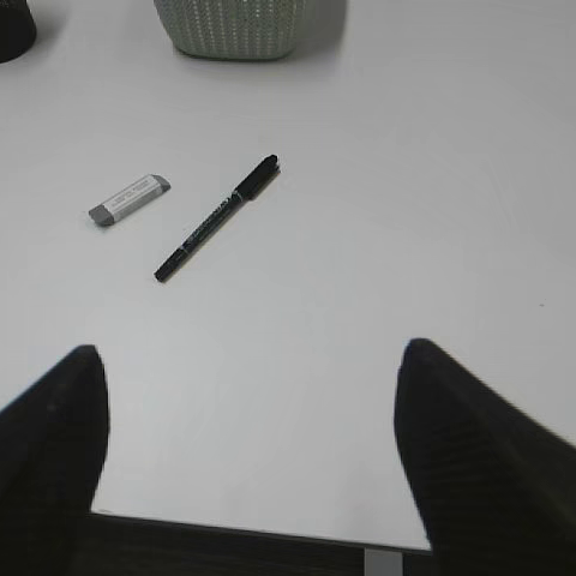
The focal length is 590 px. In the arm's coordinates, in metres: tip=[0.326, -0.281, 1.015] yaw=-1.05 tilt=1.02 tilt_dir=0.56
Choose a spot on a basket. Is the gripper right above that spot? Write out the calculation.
Basket: at (228, 27)
Going straight down, the gripper lands at: (272, 563)
Offset right in the image ≈ -0.026 m
Offset up in the image ≈ 0.400 m
Image right, in the arm's axes = (cos(yaw), sin(yaw)) = (cos(-1.05), sin(-1.05)) = (0.498, -0.867)
Image up, in the arm's axes = (-sin(yaw), cos(yaw)) = (0.867, 0.498)
Move = offset right · image right + offset up · image up = -0.026 · (0.498, -0.867) + 0.400 · (0.867, 0.498) = (0.334, 0.222) m
Target = tip + move = (0.326, -0.281) + (0.334, 0.222) = (0.660, -0.059) m
Length of the move = √(0.334² + 0.222²) = 0.401 m
Lined up (within 0.02 m)? 0.401 ≥ 0.02, so no
